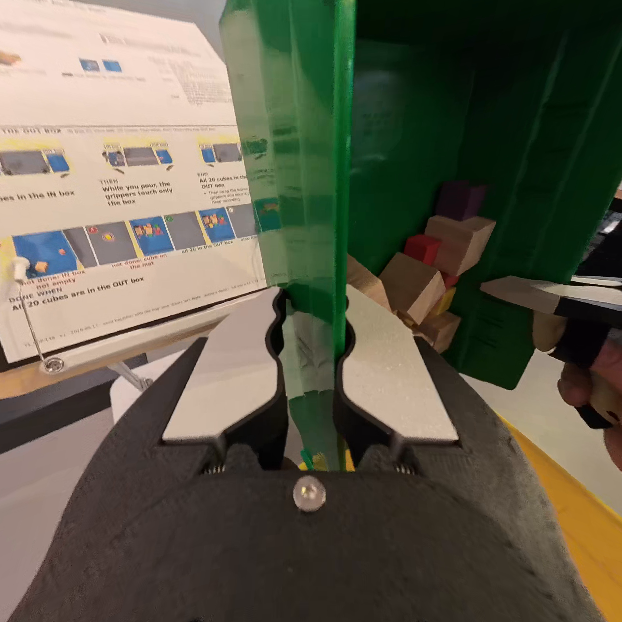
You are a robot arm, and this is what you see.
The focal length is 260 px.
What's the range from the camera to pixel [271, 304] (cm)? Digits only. 11.1
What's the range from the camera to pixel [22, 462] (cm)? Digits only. 31.0
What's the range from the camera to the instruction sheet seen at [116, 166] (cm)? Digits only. 25.5
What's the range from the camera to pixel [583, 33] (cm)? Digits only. 15.9
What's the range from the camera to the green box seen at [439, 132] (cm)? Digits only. 20.2
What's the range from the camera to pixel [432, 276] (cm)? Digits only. 20.0
